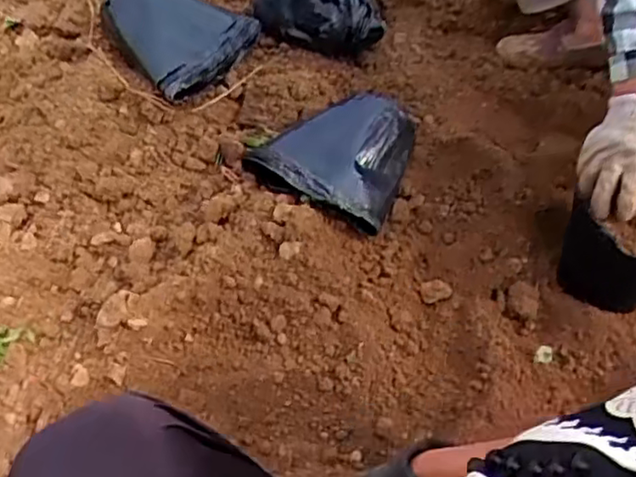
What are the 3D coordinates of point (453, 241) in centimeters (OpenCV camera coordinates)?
(19.1, 0.4, 93.7)

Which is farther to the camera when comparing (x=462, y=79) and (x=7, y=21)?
(x=7, y=21)

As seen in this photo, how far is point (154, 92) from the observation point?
3.129ft

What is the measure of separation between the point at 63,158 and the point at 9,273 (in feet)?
0.60

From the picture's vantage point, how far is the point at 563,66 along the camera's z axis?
1.03m

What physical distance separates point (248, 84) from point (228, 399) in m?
0.48

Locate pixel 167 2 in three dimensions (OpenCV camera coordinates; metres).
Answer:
(-0.214, -0.336, 0.937)

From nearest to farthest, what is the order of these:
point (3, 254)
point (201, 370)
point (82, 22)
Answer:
point (201, 370) < point (3, 254) < point (82, 22)

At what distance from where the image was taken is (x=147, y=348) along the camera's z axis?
0.80 m

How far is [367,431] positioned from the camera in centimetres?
80.3

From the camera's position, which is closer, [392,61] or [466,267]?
[466,267]

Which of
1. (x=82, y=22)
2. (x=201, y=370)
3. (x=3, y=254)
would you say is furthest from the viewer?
(x=82, y=22)

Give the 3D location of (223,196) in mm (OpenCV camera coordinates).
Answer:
(-132, -58, 918)

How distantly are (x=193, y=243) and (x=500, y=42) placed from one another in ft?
1.96

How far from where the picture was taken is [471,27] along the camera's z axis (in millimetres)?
1109

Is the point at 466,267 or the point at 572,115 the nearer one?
the point at 466,267

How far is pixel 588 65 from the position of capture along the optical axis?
1023mm

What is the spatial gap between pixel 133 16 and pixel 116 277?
38.9cm

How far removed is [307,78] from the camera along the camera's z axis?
39.10 inches

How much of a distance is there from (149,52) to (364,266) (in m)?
0.47

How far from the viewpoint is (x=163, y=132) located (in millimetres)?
985

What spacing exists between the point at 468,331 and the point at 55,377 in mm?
522

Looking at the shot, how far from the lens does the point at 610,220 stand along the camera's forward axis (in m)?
0.80
